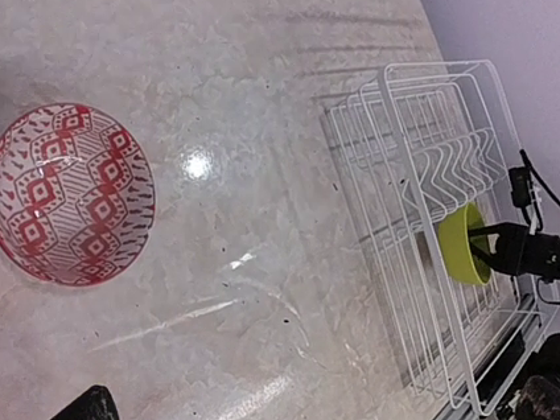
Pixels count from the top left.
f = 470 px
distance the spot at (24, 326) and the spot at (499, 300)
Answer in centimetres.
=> 71.7 centimetres
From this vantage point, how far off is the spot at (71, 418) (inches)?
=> 3.2 inches
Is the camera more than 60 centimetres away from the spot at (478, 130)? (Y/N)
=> Y
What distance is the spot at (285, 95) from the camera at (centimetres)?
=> 50.6 centimetres
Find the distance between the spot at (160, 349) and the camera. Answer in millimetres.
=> 370 millimetres
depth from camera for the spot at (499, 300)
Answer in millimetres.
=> 737 millimetres
